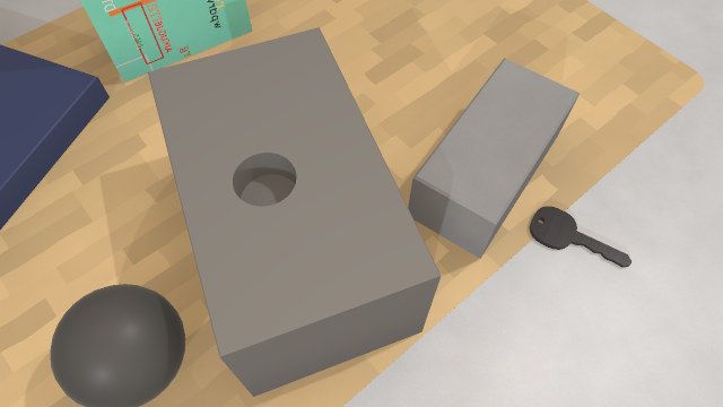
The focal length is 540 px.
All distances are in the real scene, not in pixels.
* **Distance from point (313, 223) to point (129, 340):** 3.6 inches
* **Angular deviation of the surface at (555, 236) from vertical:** 90 degrees
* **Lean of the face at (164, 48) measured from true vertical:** 0 degrees
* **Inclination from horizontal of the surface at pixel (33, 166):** 90 degrees
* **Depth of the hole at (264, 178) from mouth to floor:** 0.7 inches
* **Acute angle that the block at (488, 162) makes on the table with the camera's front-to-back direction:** 34 degrees
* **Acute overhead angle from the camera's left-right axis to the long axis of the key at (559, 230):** 30 degrees
